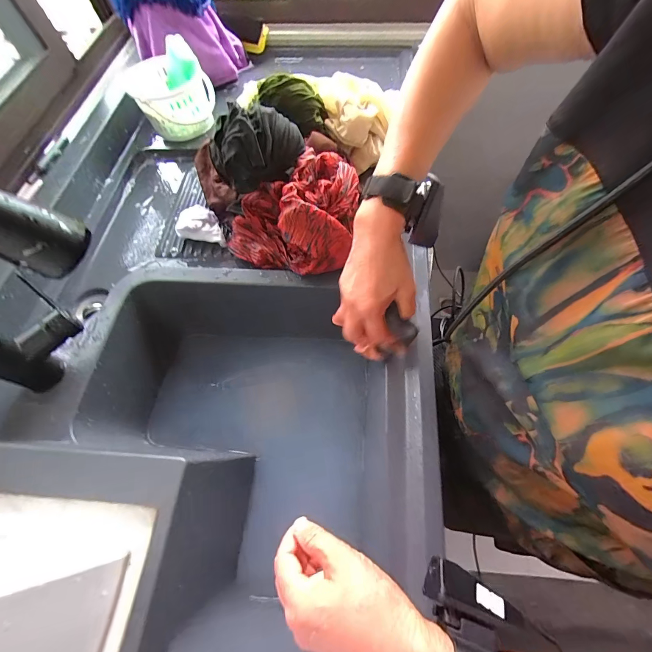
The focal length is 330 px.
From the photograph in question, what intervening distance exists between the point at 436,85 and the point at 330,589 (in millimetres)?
447

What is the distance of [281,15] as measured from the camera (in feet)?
2.44

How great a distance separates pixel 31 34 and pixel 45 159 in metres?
0.22

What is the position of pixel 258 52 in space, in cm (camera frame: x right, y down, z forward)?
(-16.4, -67.0, 77.7)

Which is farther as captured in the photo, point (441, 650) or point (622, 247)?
point (441, 650)

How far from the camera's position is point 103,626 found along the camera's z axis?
32.4 centimetres

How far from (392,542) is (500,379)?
36.2 centimetres

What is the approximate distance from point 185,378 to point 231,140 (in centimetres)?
38.8

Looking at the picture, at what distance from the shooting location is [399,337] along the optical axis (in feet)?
1.26

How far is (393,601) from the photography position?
236 mm

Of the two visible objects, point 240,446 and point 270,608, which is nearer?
point 270,608

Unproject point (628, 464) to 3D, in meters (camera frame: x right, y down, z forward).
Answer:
(0.148, 0.068, 0.155)

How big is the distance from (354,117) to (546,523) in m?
0.60

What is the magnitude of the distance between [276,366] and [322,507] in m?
0.25

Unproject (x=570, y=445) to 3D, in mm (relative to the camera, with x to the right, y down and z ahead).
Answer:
(142, 69, 186)

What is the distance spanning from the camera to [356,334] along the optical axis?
1.269ft

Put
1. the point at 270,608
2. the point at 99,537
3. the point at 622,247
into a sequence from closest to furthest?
1. the point at 622,247
2. the point at 99,537
3. the point at 270,608

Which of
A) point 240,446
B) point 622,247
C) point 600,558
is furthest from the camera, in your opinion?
point 240,446

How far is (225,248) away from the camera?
1.810 ft

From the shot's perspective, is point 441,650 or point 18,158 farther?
point 18,158

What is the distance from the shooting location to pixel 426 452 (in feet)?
1.18

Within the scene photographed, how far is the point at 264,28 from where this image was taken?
740 millimetres

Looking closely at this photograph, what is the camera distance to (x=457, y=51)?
291 millimetres
